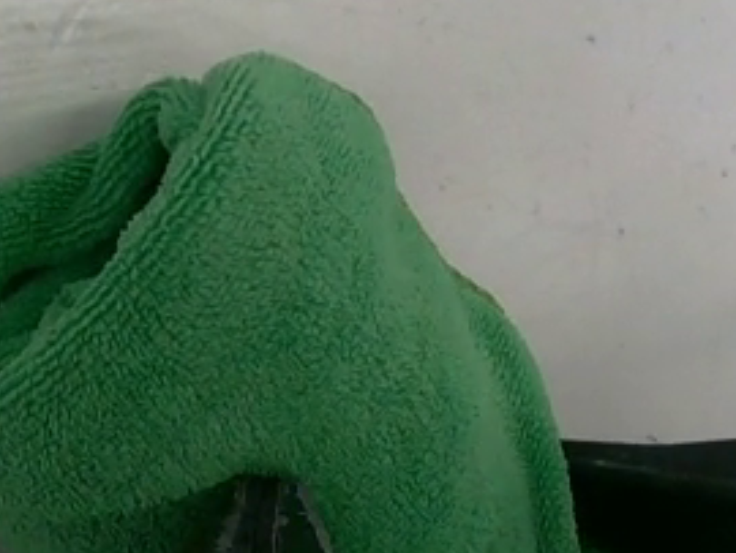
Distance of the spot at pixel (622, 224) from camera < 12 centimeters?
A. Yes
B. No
B. No
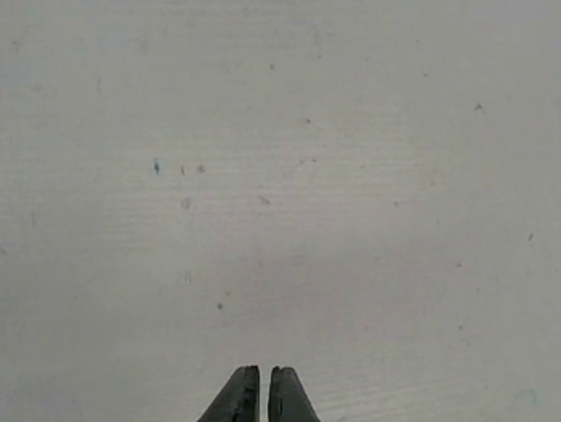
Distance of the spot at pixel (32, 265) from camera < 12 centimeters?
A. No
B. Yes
A. No
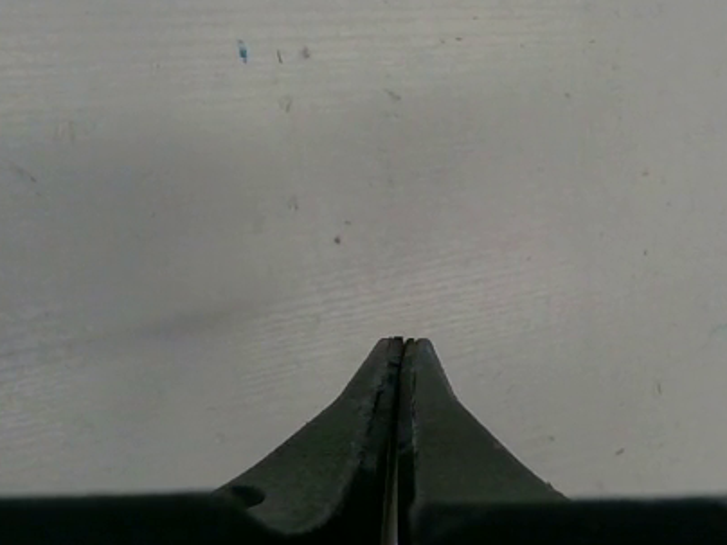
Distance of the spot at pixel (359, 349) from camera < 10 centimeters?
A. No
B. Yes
A. No
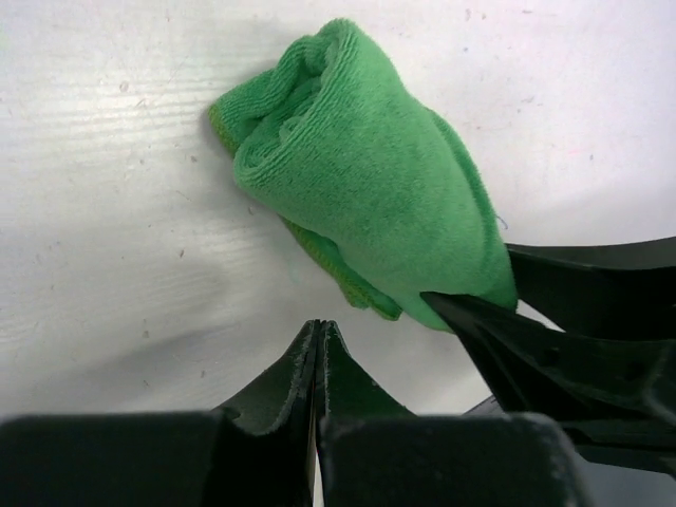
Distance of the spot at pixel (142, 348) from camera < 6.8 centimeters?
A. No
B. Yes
A. No
